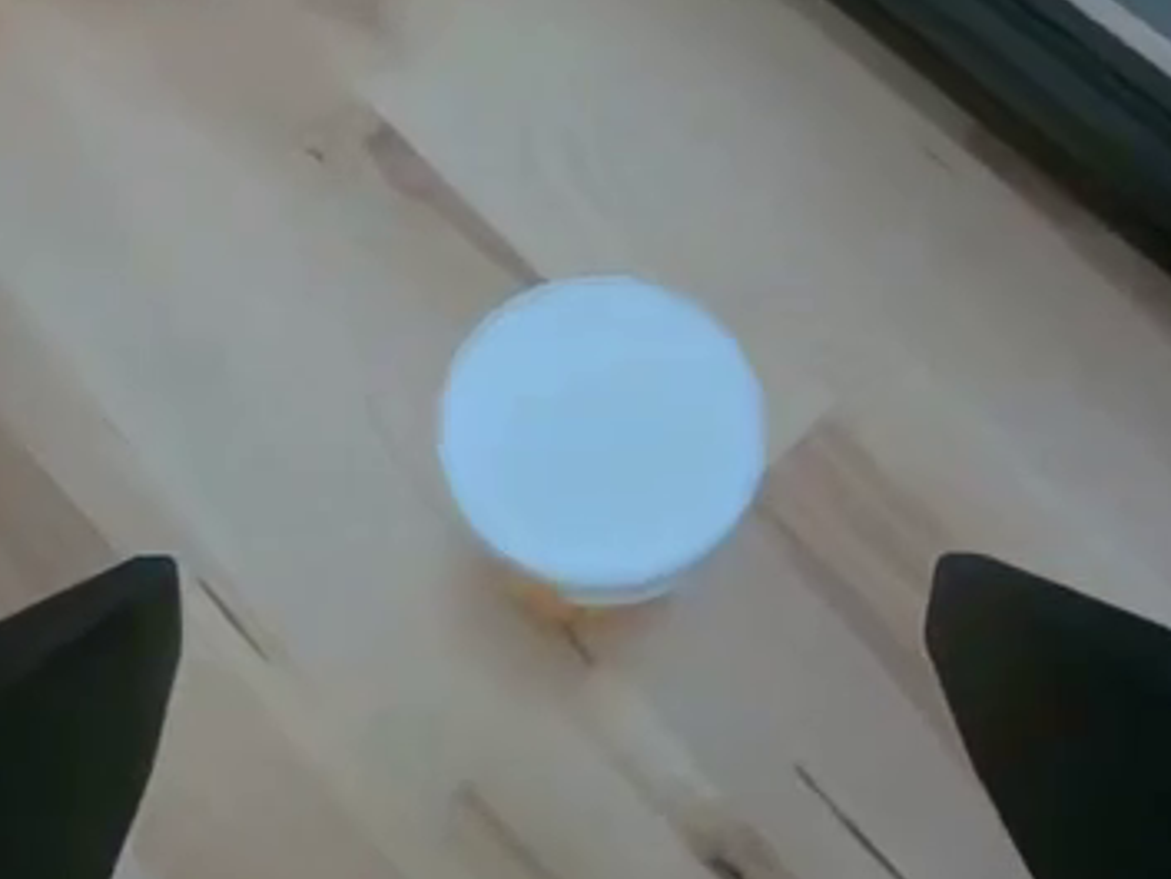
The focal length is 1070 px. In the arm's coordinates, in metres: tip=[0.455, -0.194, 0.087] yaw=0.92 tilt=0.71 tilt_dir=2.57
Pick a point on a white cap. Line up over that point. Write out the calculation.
White cap: at (602, 432)
Going straight down, the gripper lands at: (546, 683)
Gap right in the image ≈ 0.007 m
Gap up in the image ≈ 0.027 m
Image right, in the arm's axes = (cos(yaw), sin(yaw)) = (cos(0.92), sin(0.92)) = (0.606, 0.796)
Image up, in the arm's axes = (-sin(yaw), cos(yaw)) = (-0.796, 0.606)
Move = gap right · image right + gap up · image up = 0.007 · (0.606, 0.796) + 0.027 · (-0.796, 0.606) = (-0.017, 0.022) m
New position = tip + move = (0.455, -0.194) + (-0.017, 0.022) = (0.438, -0.172) m
Length of the move = √((-0.017)² + 0.022²) = 0.028 m
Lined up before moving (within 0.02 m)? 0.028 ≥ 0.02, so no
